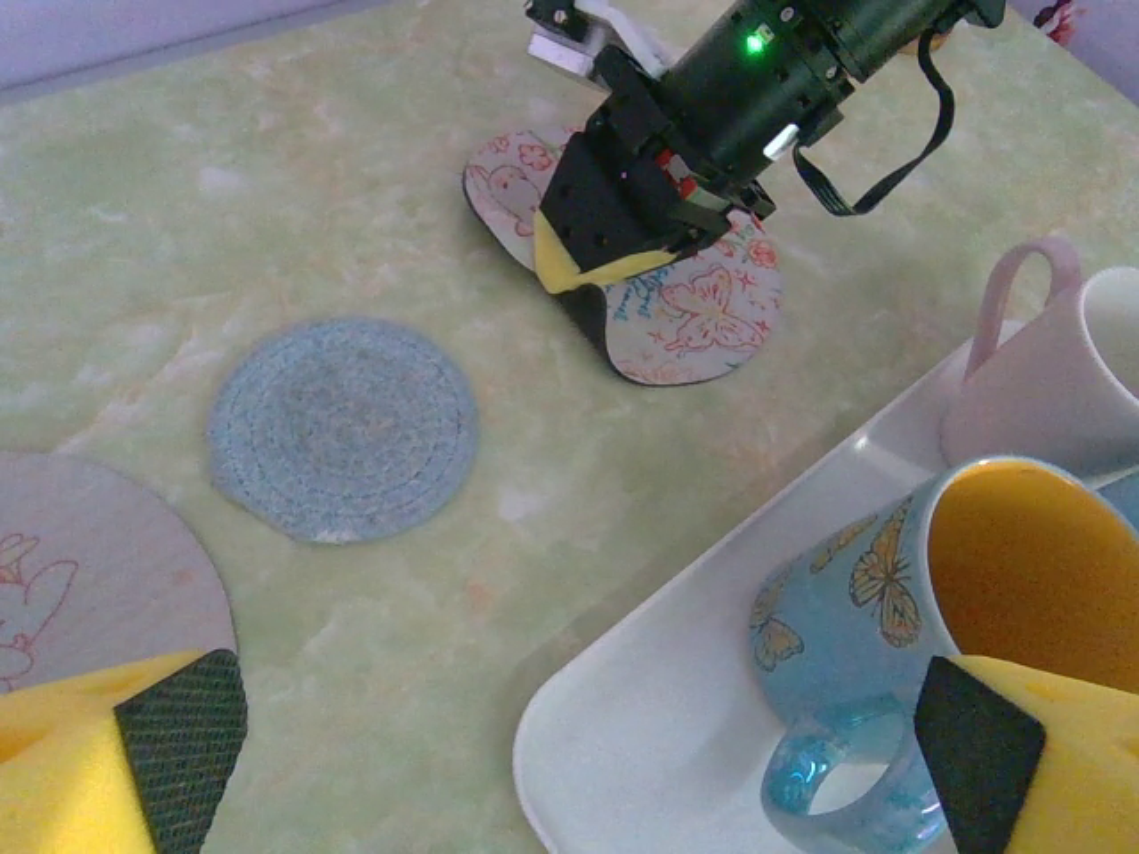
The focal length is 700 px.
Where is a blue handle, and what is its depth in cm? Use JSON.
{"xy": [896, 819], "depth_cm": 17.6}
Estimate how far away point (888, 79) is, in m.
0.505
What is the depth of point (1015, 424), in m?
0.302
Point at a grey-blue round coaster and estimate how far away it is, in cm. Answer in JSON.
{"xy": [342, 431], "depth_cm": 29.1}
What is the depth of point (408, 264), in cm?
34.3
